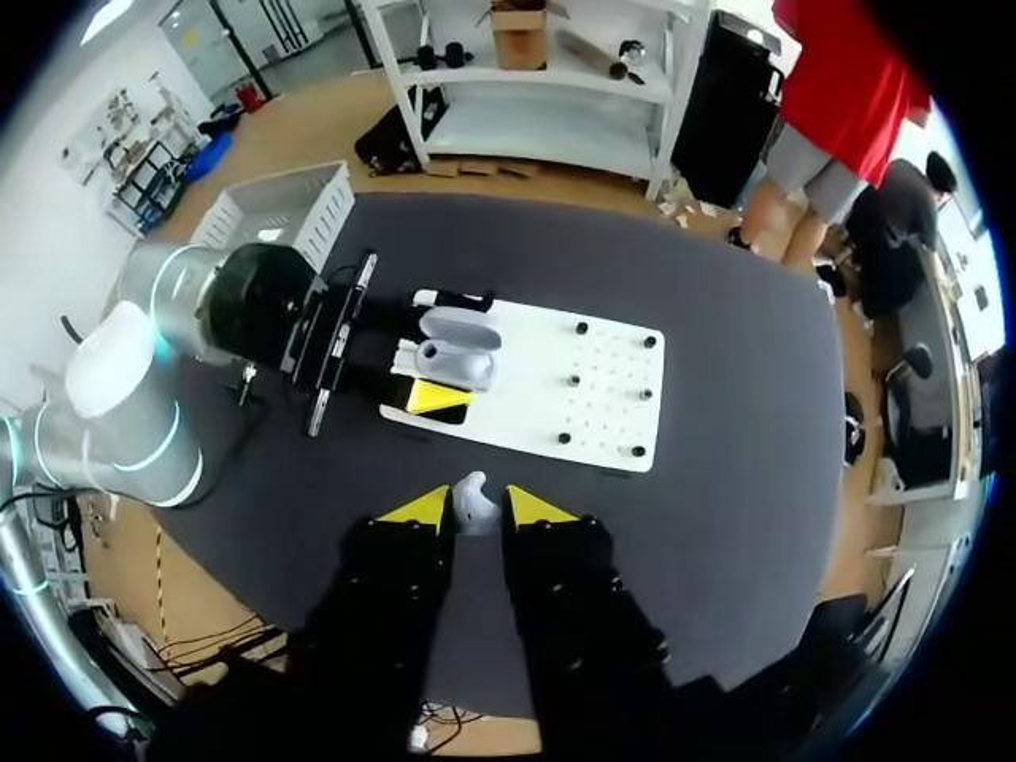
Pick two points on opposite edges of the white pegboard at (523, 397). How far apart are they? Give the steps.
Physical span ≈ 15.7 cm
Edges: (514, 448), (540, 308)
Span in the image = √((540 - 514)² + (448 - 308)²) = 142 px
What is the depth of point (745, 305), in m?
0.352
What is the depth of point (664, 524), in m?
0.294
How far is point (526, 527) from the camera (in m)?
0.087
